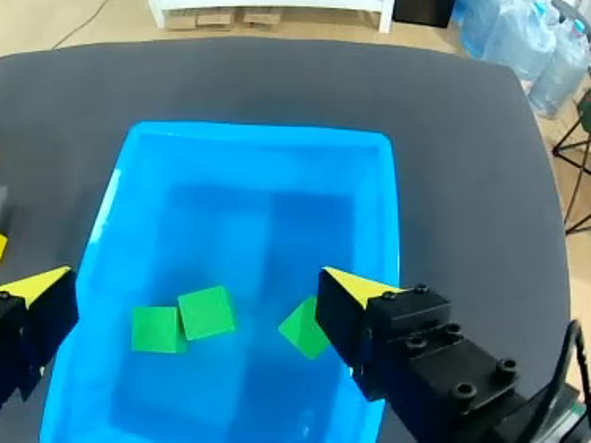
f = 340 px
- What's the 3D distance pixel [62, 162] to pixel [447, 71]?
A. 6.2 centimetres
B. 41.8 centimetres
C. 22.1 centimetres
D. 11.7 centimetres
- B
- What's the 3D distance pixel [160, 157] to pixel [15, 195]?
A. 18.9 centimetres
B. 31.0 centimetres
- A
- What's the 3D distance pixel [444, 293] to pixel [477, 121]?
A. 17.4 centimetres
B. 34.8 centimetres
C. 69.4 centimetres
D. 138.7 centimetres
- A
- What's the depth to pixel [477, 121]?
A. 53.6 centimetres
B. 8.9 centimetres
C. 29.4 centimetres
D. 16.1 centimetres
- C
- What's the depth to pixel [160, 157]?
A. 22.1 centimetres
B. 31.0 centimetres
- A
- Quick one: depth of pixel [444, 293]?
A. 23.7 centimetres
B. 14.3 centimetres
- A
